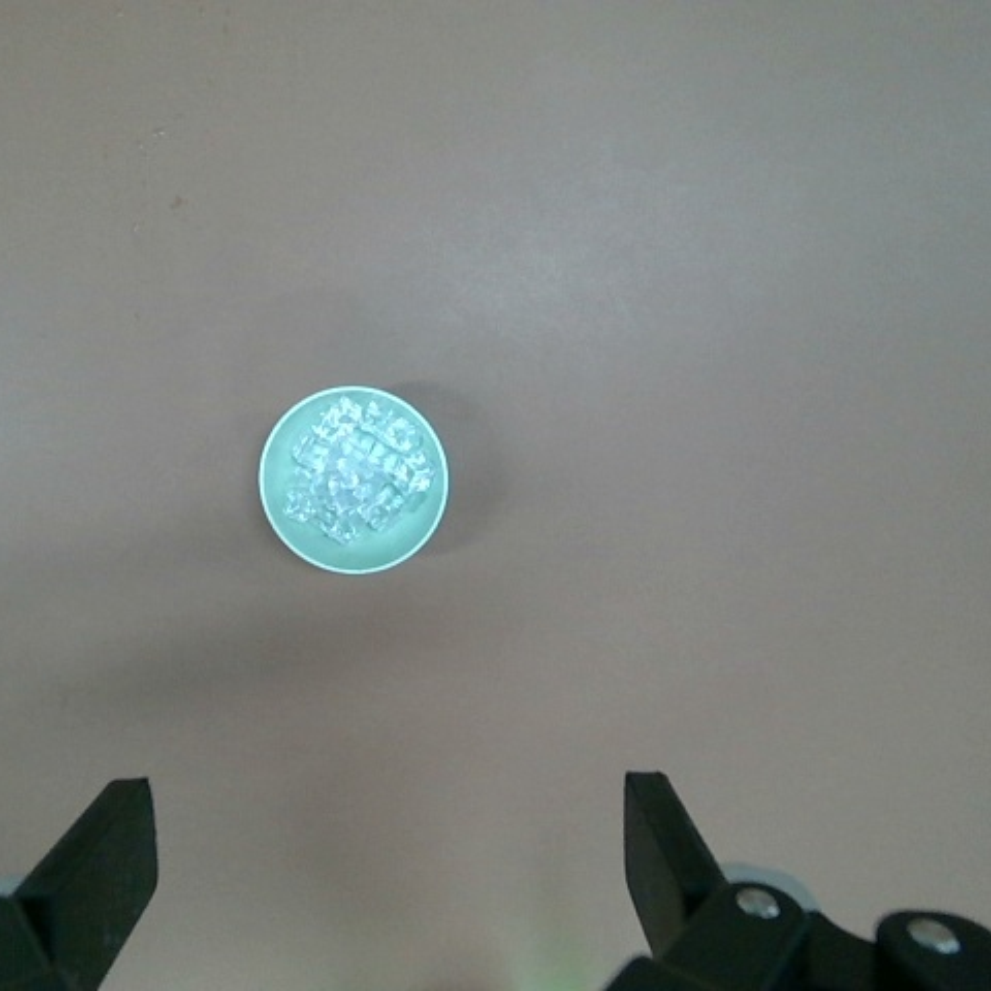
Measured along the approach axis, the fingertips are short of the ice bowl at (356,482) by 17.2 inches.
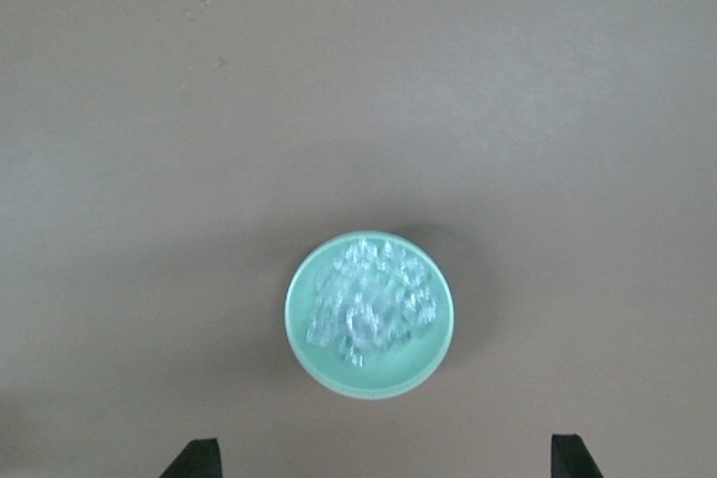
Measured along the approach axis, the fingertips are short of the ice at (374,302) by 12.1 inches.
